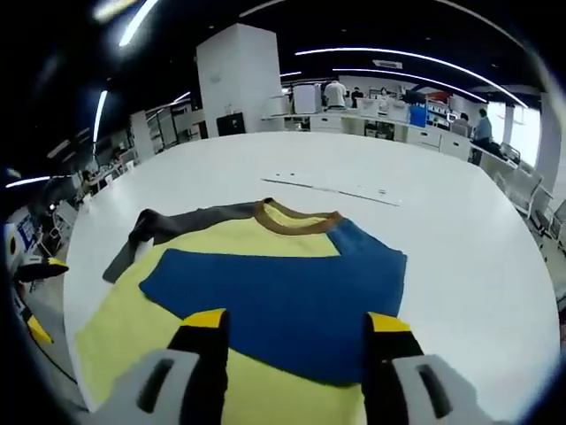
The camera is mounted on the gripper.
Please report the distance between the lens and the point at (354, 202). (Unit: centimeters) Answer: 29.8 centimeters
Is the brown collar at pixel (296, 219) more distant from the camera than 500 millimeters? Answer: no
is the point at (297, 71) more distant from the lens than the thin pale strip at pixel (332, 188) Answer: yes
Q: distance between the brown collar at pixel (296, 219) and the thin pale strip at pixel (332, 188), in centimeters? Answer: 12.1 centimeters
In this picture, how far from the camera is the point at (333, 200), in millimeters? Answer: 308 millimeters
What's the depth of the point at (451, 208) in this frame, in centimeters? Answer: 26.1 centimeters
